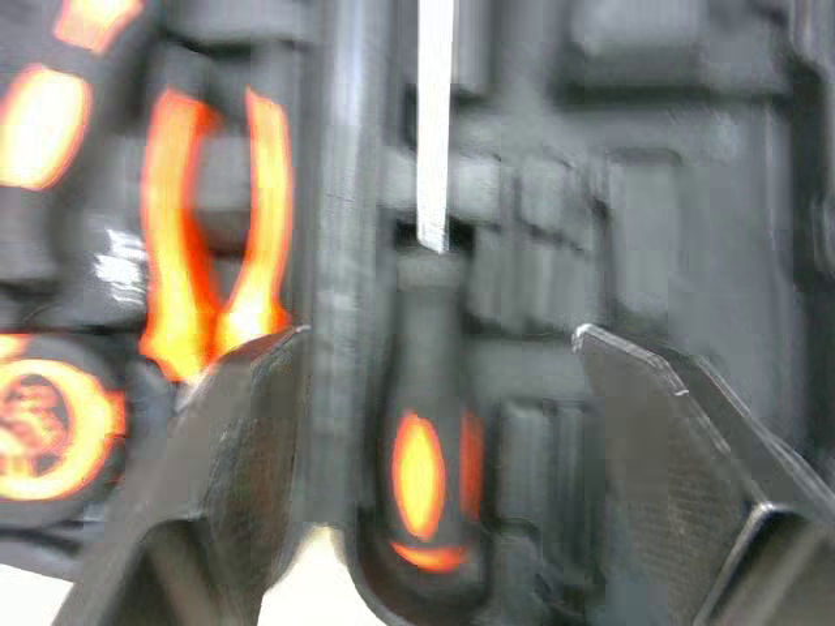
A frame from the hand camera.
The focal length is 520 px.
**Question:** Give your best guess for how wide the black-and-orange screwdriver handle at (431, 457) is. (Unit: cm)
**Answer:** 2.4 centimetres

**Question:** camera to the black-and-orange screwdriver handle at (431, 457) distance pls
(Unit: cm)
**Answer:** 14.3 centimetres

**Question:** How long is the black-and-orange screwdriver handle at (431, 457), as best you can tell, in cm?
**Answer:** 9.1 centimetres

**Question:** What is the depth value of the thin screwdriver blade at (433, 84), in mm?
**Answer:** 149 millimetres

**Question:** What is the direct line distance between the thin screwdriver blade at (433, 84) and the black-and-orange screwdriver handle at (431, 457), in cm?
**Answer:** 10.7 centimetres

